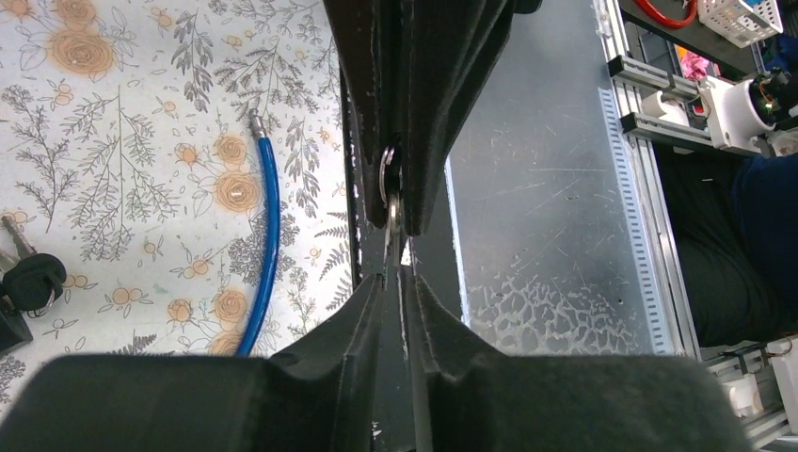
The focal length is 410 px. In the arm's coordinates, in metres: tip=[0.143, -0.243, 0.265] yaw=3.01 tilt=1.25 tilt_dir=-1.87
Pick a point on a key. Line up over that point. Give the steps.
Key: pixel (33, 282)
Spot straight below the gripper: (274, 334)
Error right in the image ≈ -0.172 m
Error up in the image ≈ 0.027 m
Image right, in the arm's axes = (cos(yaw), sin(yaw)) = (cos(3.01), sin(3.01)) = (-0.991, 0.131)
Image up, in the arm's axes = (-sin(yaw), cos(yaw)) = (-0.131, -0.991)
Move = error right × image right + error up × image up = -0.172 × (-0.991, 0.131) + 0.027 × (-0.131, -0.991) = (0.167, -0.049) m
Target = tip + move = (0.143, -0.243) + (0.167, -0.049) = (0.310, -0.292) m
Length of the move = √(0.167² + (-0.049)²) = 0.174 m
Lined up to begin with (within 0.02 m)? 0.174 ≥ 0.02, so no
